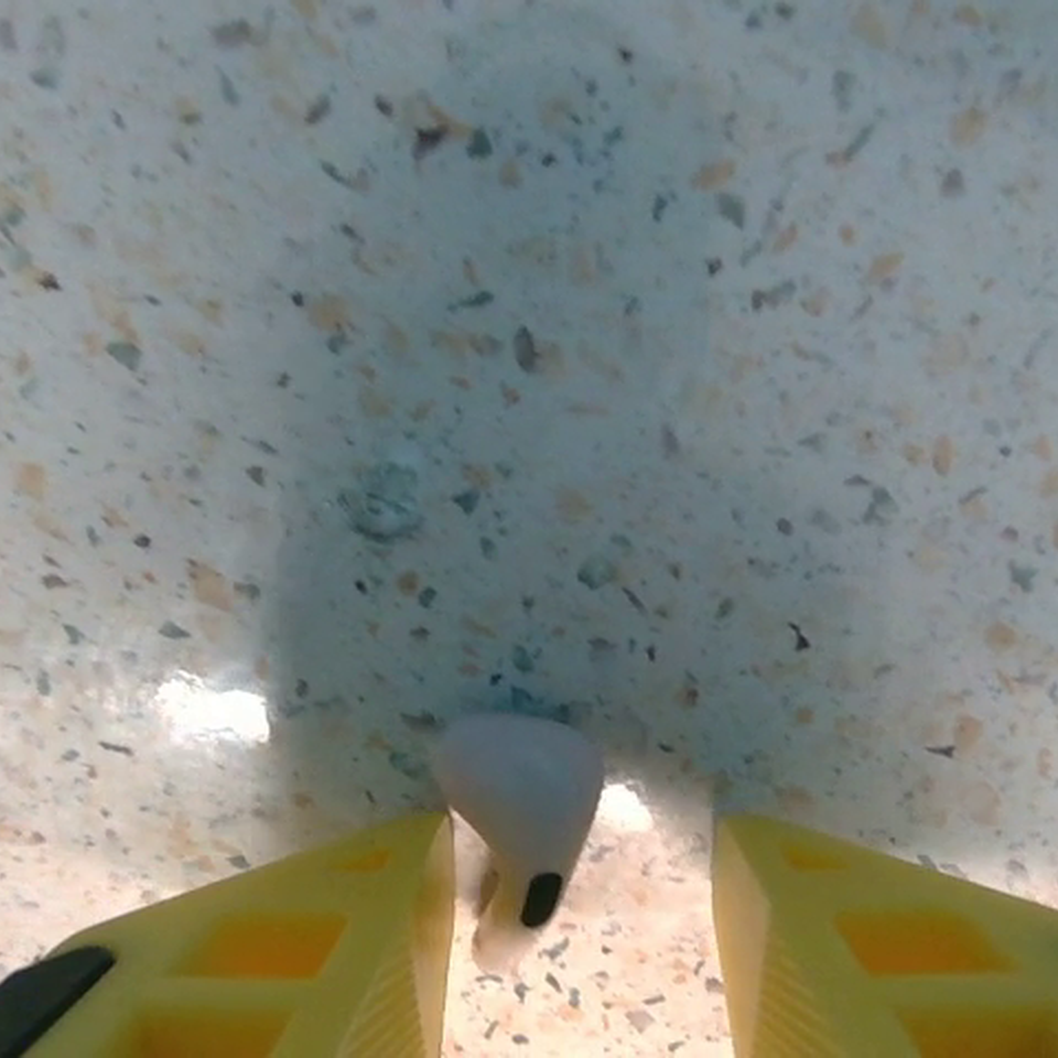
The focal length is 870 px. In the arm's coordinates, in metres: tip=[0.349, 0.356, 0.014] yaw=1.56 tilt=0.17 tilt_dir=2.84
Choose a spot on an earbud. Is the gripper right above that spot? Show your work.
Earbud: at (521, 776)
Where the gripper would land: (584, 851)
Error right in the picture ≈ -0.006 m
Error up in the picture ≈ 0.016 m
Picture right, in the arm's axes = (cos(yaw), sin(yaw)) = (cos(1.56), sin(1.56)) = (0.011, 1.000)
Picture up, in the arm's axes = (-sin(yaw), cos(yaw)) = (-1.000, 0.011)
Move = error right * picture right + error up * picture up = -0.006 * (0.011, 1.000) + 0.016 * (-1.000, 0.011) = (-0.016, -0.006) m
Goal = tip + move = (0.349, 0.356) + (-0.016, -0.006) = (0.333, 0.350) m
Distance to move = sqrt((-0.016)^2 + (-0.006)^2) = 0.017 m
Lined up (within 0.02 m)? 0.017 < 0.02, so yes
